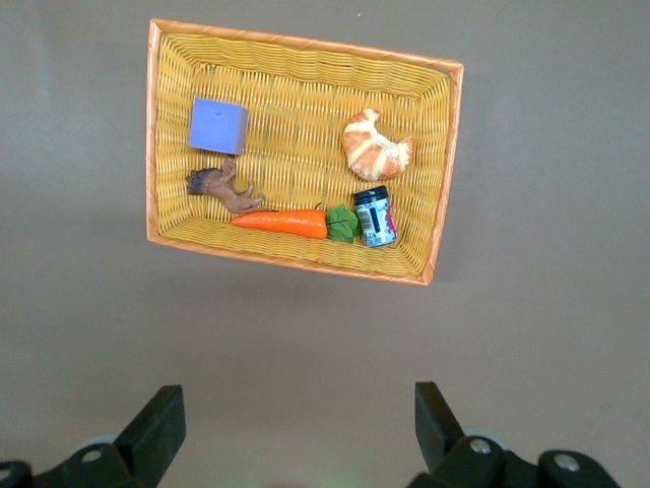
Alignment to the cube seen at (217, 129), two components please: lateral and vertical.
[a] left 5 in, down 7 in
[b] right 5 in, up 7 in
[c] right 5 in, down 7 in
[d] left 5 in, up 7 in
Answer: d
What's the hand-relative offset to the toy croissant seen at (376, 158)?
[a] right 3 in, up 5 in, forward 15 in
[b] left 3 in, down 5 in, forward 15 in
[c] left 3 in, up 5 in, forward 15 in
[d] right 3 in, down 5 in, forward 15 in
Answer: a
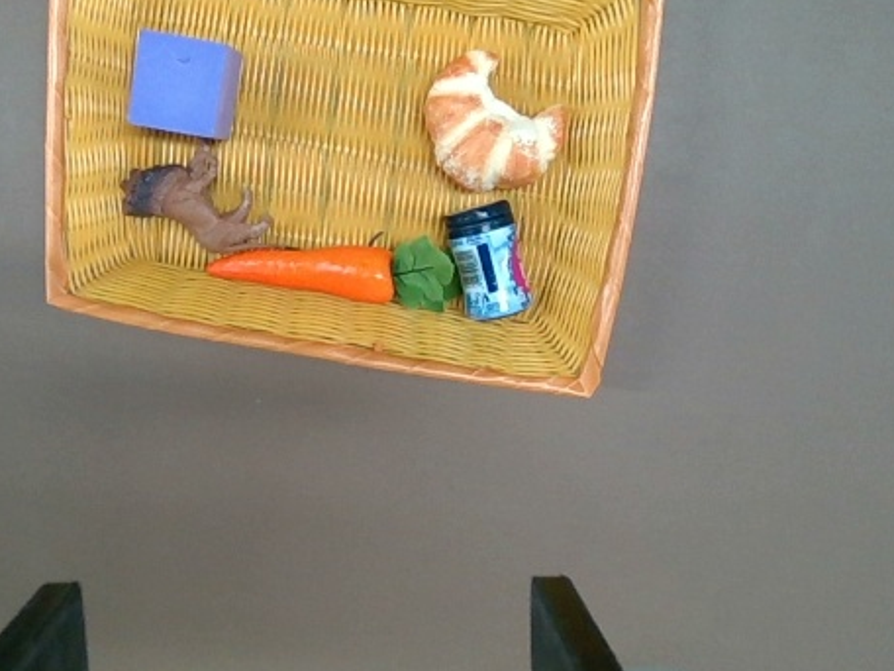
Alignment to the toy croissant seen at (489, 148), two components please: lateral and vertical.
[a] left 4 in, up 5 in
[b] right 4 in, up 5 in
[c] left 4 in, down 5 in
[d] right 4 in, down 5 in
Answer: b
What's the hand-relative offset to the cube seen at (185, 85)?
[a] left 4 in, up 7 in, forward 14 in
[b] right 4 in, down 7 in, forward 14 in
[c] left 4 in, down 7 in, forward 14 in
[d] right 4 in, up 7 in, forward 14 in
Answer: a
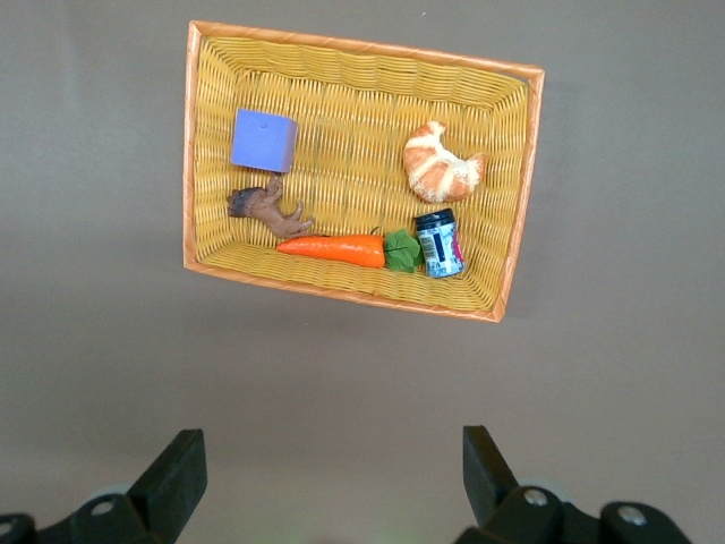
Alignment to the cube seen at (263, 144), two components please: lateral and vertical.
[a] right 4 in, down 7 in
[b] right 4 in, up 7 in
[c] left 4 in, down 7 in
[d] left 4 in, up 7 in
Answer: d
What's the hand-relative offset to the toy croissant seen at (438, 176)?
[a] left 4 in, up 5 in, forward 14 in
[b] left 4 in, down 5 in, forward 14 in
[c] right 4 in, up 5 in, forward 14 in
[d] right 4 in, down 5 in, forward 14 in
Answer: c
